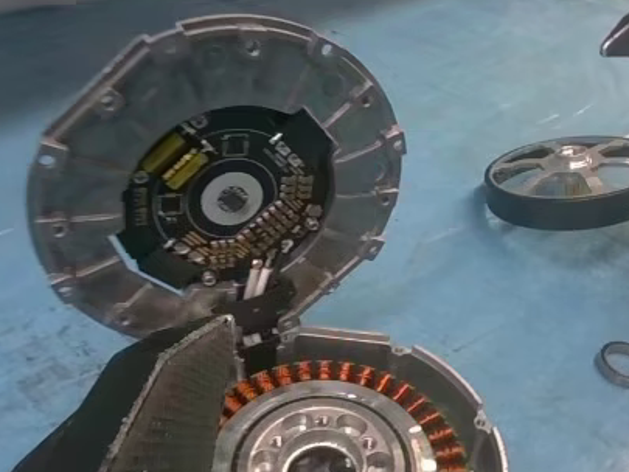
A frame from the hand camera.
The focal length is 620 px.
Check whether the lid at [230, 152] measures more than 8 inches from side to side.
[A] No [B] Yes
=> A
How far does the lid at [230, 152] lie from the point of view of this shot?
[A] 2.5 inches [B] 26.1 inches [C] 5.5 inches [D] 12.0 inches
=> C
